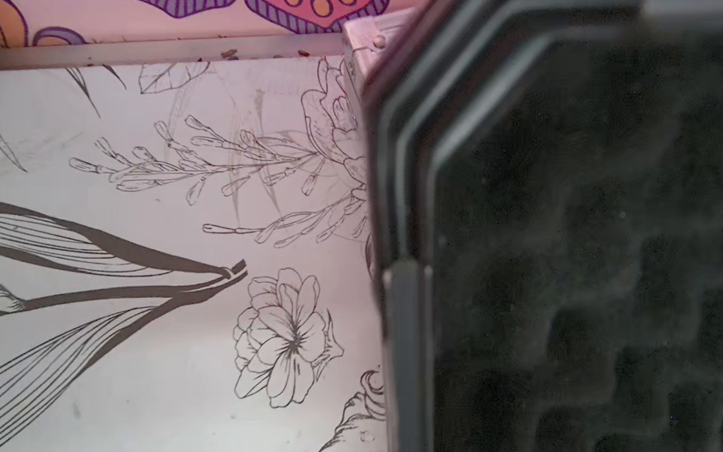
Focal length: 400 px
The spot at (161, 440) — depth in millimeters? Use a full sentence.

The distance from the camera to the spot at (161, 440) is 200 millimeters.

How much farther than the spot at (165, 397) is the spot at (75, 115) from the camera in millimeters? Use a full sentence.

Compared with the spot at (165, 397), the spot at (75, 115) is farther from the lens by 56 millimeters.

How far away does the spot at (165, 230) sit from the point where this was shot in millimeters? Use a full sentence.

Relative to the camera, the spot at (165, 230) sits at a depth of 236 millimeters.

Tell me whether the spot at (253, 141) is closer to the camera than the spot at (377, 398).

nope

